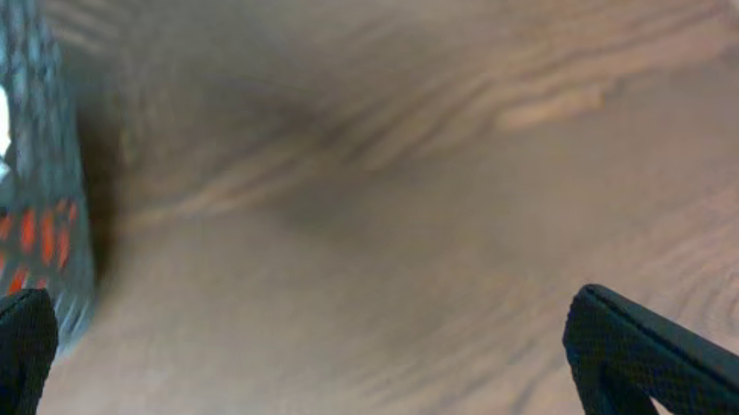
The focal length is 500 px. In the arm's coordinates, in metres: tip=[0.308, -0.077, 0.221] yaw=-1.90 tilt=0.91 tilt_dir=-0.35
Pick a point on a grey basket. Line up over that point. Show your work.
Grey basket: pixel (14, 221)
Going straight down, the gripper lands at: (299, 381)
Offset right in the picture ≈ -0.113 m
Offset up in the picture ≈ 0.050 m
Picture right, in the arm's axes = (cos(yaw), sin(yaw)) = (cos(-1.90), sin(-1.90)) = (-0.323, -0.946)
Picture up, in the arm's axes = (-sin(yaw), cos(yaw)) = (0.946, -0.323)
Move = offset right * picture right + offset up * picture up = -0.113 * (-0.323, -0.946) + 0.050 * (0.946, -0.323) = (0.084, 0.091) m
Goal = tip + move = (0.308, -0.077) + (0.084, 0.091) = (0.392, 0.014) m
Distance to move = sqrt(0.084^2 + 0.091^2) = 0.124 m
Lined up already (within 0.02 m)? 0.124 >= 0.02, so no
